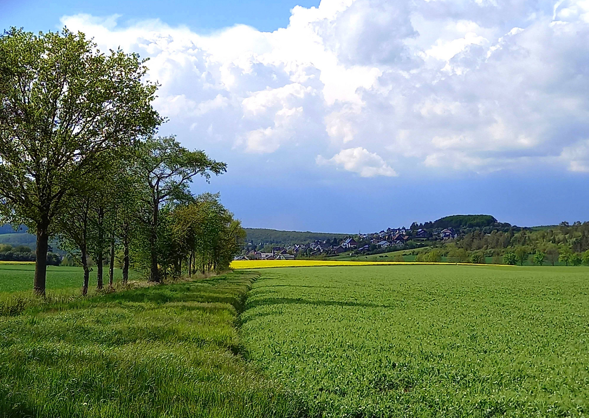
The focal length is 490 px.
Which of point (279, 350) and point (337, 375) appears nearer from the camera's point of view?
point (337, 375)

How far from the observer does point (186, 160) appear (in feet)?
136

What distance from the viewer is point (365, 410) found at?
8.21m

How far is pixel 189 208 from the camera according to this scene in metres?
53.5

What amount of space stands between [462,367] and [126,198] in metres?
23.0

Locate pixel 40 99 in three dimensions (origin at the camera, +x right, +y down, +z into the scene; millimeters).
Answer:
(-11046, -4781, 21141)

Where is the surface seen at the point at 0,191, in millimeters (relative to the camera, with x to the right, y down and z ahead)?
(-12546, -770, 20750)

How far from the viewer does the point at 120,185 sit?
28.1 meters

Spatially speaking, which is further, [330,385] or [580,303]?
[580,303]

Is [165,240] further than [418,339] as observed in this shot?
Yes

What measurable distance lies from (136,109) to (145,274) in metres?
29.8

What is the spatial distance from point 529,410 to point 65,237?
1061 inches

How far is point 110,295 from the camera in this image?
22891mm

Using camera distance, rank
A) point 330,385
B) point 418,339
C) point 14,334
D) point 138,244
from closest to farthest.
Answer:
point 330,385
point 14,334
point 418,339
point 138,244

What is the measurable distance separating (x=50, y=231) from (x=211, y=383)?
2111 centimetres

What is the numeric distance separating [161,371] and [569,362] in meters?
9.75

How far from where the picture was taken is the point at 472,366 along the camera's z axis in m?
11.4

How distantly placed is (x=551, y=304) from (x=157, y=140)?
31290 mm

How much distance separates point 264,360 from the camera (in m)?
11.7

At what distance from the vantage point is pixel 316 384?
9641mm

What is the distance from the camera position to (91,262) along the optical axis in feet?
109

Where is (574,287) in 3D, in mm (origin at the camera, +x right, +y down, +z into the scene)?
(23055, 6498, 40031)

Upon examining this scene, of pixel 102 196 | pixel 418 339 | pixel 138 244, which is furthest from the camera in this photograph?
pixel 138 244
